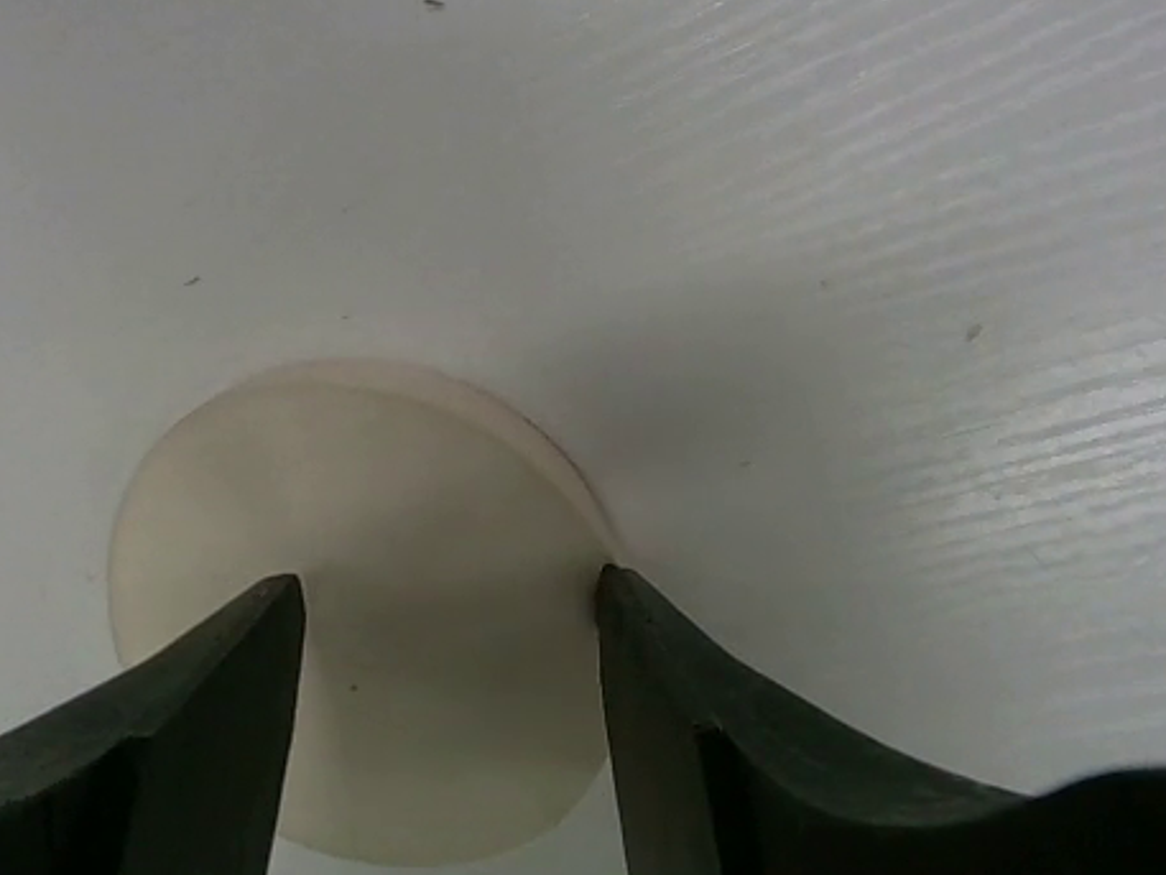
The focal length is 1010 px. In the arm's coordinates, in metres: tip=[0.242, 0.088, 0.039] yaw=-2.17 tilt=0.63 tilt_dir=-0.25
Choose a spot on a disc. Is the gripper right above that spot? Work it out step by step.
Disc: at (391, 588)
Spot straight below the gripper: (472, 563)
Offset right in the image ≈ -0.015 m
Offset up in the image ≈ -0.005 m
Image right, in the arm's axes = (cos(yaw), sin(yaw)) = (cos(-2.17), sin(-2.17)) = (-0.564, -0.826)
Image up, in the arm's axes = (-sin(yaw), cos(yaw)) = (0.826, -0.564)
Move = offset right × image right + offset up × image up = -0.015 × (-0.564, -0.826) + (-0.005) × (0.826, -0.564) = (0.004, 0.015) m
Goal = tip + move = (0.242, 0.088) + (0.004, 0.015) = (0.246, 0.103) m
Distance to move = √(0.004² + 0.015²) = 0.016 m
Lined up (within 0.02 m)? 0.016 < 0.02, so yes
